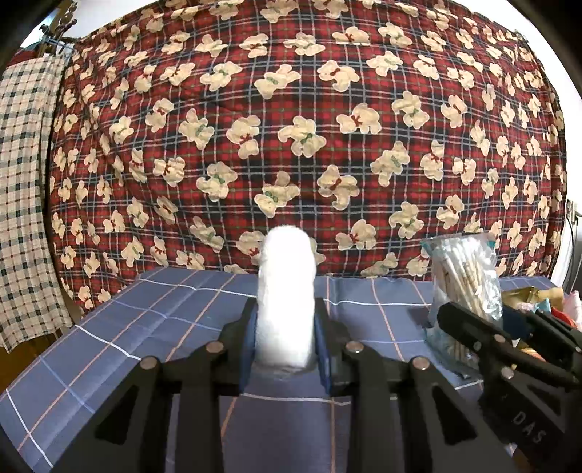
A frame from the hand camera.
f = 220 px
real distance the red plaid bear-print quilt near column 291, row 127 to the spot at column 417, row 214:
0.274m.
camera depth of the white soft roll near column 286, row 291:
0.106m.
the spot at column 313, row 329 camera range:
0.099m.
viewer distance to the red plaid bear-print quilt near column 291, row 127:
0.325m.
distance from camera to the spot at column 168, row 344:
0.226m.
distance the bag near column 466, row 280 to the spot at column 315, row 382:
0.163m.
